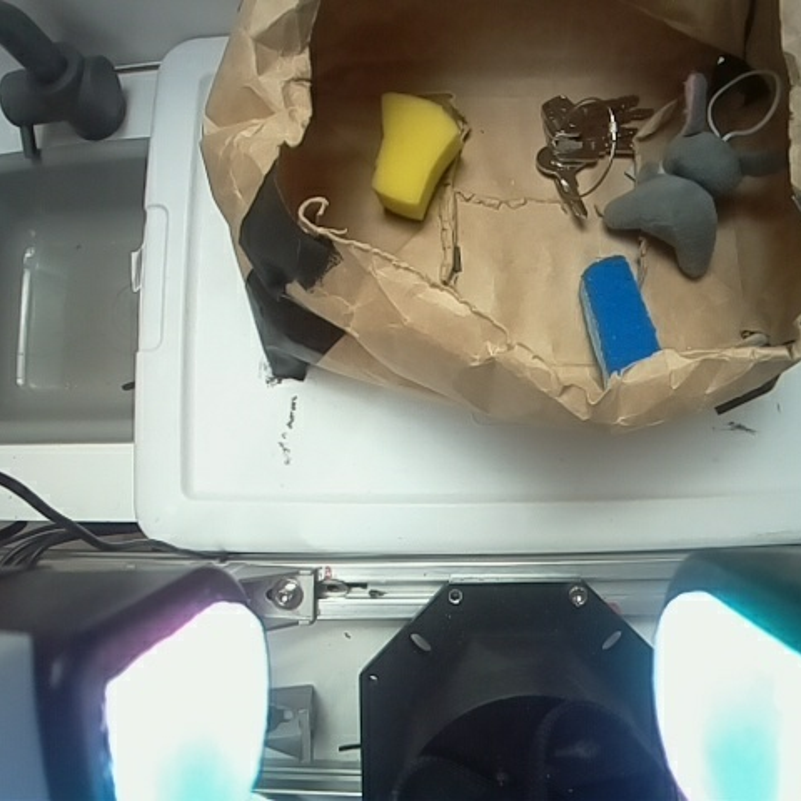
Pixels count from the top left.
Camera-to-grey plush toy range? Roughly is fine. Don't use digits. twenty-six centimetres
Longest side of the yellow sponge — how long? Roughly is fine. Don't use digits. six centimetres
The silver keys at x=581, y=136 from the paper bin at x=431, y=317, distance? Roughly is fine. Don't use digits. twenty centimetres
Which is farther out, the yellow sponge or the paper bin? the yellow sponge
